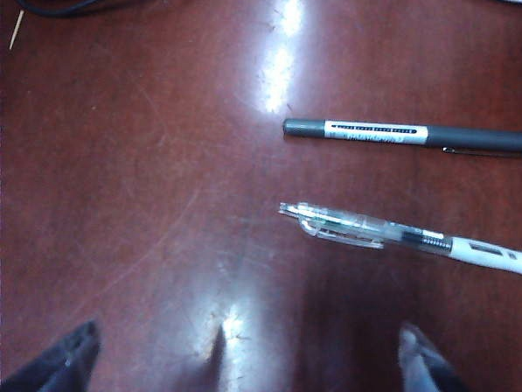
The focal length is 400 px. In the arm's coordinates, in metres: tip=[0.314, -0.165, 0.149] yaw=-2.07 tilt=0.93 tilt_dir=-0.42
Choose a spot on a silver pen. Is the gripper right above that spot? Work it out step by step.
Silver pen: pixel (325, 223)
Where the gripper would land: (287, 351)
Error right in the picture ≈ 0.019 m
Error up in the picture ≈ 0.059 m
Picture right, in the arm's axes = (cos(yaw), sin(yaw)) = (cos(-2.07), sin(-2.07)) = (-0.479, -0.878)
Picture up, in the arm's axes = (-sin(yaw), cos(yaw)) = (0.878, -0.479)
Move = error right · picture right + error up · picture up = 0.019 · (-0.479, -0.878) + 0.059 · (0.878, -0.479) = (0.043, -0.045) m
New position = tip + move = (0.314, -0.165) + (0.043, -0.045) = (0.357, -0.210) m
Distance to move = √(0.043² + (-0.045)²) = 0.062 m
Lined up (within 0.02 m)? 0.062 ≥ 0.02, so no
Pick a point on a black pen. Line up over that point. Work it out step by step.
Black pen: pixel (455, 140)
Where the gripper would land: (287, 351)
Error right in the picture ≈ 0.089 m
Error up in the picture ≈ 0.106 m
Picture right, in the arm's axes = (cos(yaw), sin(yaw)) = (cos(-2.07), sin(-2.07)) = (-0.479, -0.878)
Picture up, in the arm's axes = (-sin(yaw), cos(yaw)) = (0.878, -0.479)
Move = error right · picture right + error up · picture up = 0.089 · (-0.479, -0.878) + 0.106 · (0.878, -0.479) = (0.050, -0.129) m
New position = tip + move = (0.314, -0.165) + (0.050, -0.129) = (0.364, -0.294) m
Distance to move = √(0.050² + (-0.129)²) = 0.138 m
Lined up already (within 0.02 m)? 0.138 ≥ 0.02, so no
